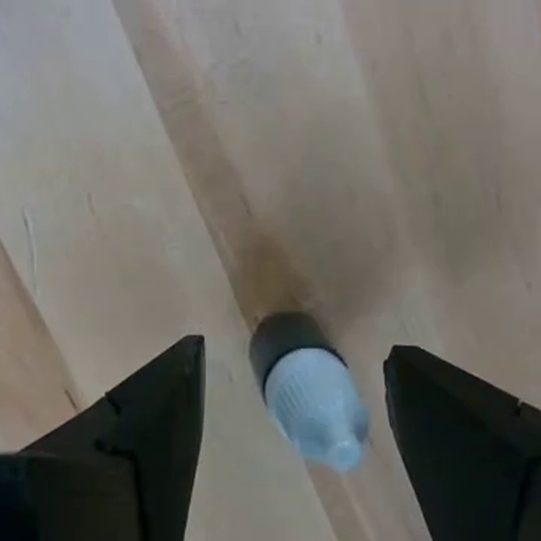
Euclidean distance, fingertips → the small bottle at (308, 394), in centimeters?
Answer: 2.5
